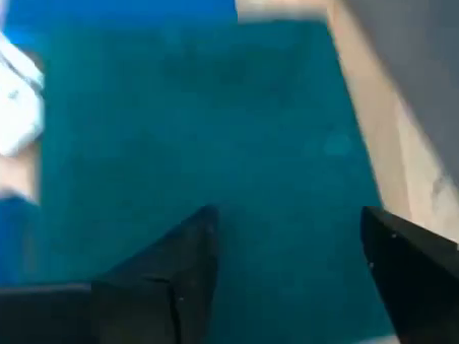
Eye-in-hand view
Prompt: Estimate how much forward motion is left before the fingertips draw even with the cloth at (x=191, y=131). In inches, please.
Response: About 0.4 in.

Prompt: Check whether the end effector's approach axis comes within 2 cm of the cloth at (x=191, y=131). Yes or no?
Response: No.

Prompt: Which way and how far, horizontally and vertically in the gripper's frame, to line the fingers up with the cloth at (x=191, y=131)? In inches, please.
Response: 1.4 in to the left, 1.1 in up.

